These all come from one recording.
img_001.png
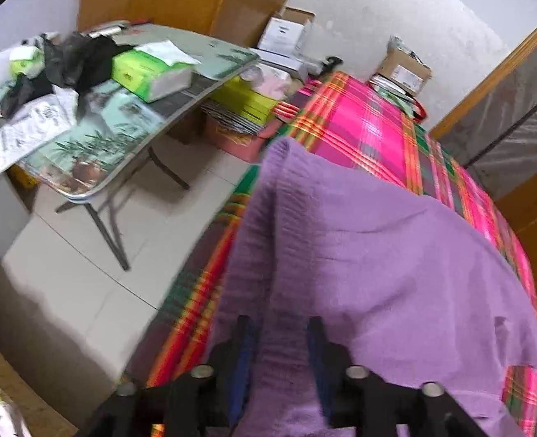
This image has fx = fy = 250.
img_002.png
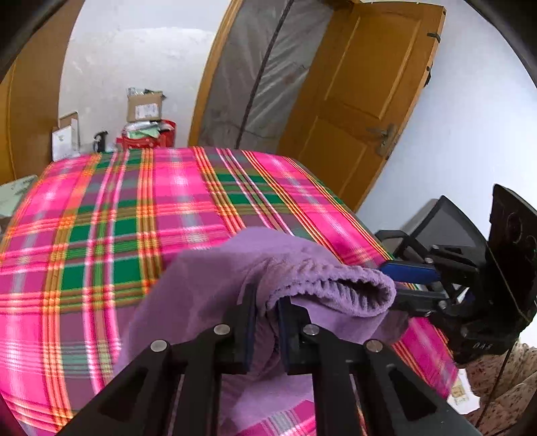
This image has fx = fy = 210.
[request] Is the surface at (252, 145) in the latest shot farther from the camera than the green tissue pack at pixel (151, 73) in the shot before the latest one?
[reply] Yep.
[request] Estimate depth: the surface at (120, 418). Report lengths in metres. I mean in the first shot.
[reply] 0.044 m.
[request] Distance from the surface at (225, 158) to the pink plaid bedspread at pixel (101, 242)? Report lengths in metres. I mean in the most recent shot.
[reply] 0.366 m.
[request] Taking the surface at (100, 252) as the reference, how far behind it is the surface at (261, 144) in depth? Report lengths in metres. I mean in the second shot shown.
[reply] 1.529 m.
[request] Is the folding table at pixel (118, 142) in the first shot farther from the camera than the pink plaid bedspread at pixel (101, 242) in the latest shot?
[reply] Yep.
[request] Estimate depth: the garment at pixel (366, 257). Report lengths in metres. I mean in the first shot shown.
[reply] 0.160 m.
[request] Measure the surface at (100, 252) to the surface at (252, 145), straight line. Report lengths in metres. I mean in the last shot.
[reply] 1.715 m.
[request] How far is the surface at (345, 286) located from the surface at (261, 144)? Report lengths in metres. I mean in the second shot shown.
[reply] 1.819 m.
